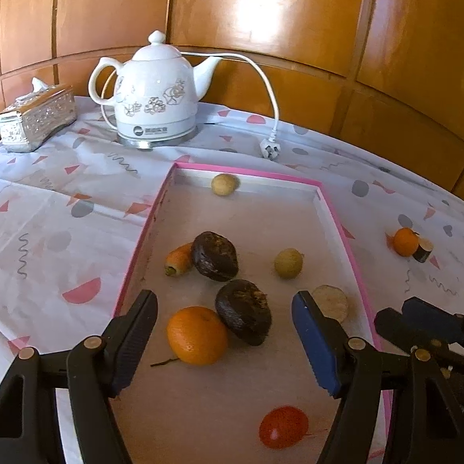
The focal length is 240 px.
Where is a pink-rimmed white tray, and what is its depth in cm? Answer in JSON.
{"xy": [265, 216], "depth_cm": 27.2}
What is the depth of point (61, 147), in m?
0.369
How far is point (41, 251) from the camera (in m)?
0.202
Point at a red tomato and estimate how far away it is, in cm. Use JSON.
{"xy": [282, 426], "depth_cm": 10.4}
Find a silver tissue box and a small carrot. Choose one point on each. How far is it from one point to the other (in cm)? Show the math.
Silver tissue box: pixel (35, 120), depth ≈ 34.2 cm
Small carrot: pixel (179, 258), depth ≈ 19.2 cm
Gap in the image plane ≈ 41.3 cm
Depth gap = 34.2 - 19.2 = 15.0 cm
Straight-line distance = √(gap in the image plane² + depth gap²) = √(41.3² + 15.0²) = 43.9 cm
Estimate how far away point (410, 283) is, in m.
0.232
